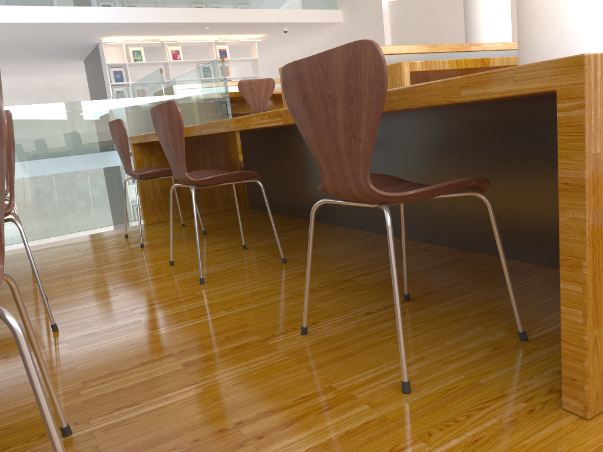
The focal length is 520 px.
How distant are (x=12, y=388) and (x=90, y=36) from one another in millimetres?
8379

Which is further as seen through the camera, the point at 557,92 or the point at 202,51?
the point at 202,51

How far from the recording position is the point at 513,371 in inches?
42.7

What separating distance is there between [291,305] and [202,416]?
64 cm

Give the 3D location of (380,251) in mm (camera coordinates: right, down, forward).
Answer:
(328, 107, 2182)

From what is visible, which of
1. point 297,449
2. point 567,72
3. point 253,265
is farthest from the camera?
point 253,265

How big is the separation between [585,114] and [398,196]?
1.21ft

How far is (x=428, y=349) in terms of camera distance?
1.23 metres

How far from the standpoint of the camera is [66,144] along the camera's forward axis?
3313mm

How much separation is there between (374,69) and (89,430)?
2.94 feet

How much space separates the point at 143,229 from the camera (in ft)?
11.3

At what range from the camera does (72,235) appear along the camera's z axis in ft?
41.5

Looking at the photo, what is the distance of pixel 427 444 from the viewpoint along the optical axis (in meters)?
0.88

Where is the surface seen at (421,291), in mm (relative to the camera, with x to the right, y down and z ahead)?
(378, 204, 1641)

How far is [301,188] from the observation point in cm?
308

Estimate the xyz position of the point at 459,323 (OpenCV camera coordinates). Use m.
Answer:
(0.41, 0.25, 1.36)

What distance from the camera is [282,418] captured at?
1.01 m

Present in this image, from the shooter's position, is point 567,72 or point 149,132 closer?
point 567,72

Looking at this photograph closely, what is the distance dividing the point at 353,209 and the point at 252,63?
8.39m

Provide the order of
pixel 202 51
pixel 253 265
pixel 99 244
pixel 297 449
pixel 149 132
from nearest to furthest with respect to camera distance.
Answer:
pixel 297 449 → pixel 253 265 → pixel 99 244 → pixel 149 132 → pixel 202 51

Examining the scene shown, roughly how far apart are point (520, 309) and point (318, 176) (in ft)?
5.41

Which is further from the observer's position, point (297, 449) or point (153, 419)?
point (153, 419)

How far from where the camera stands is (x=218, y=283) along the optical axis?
77.9 inches
